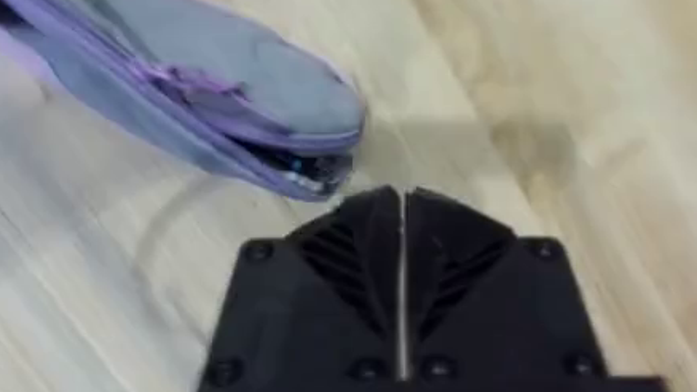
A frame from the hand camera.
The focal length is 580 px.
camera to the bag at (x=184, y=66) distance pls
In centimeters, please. approximately 27.6cm
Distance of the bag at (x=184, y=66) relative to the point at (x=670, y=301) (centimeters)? approximately 34.8cm
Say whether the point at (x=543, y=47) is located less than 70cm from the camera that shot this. yes
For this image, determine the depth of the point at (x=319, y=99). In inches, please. approximately 11.7in
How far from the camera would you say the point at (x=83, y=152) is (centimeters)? approximately 36.2cm
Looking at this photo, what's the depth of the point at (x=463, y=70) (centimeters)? approximately 35.7cm
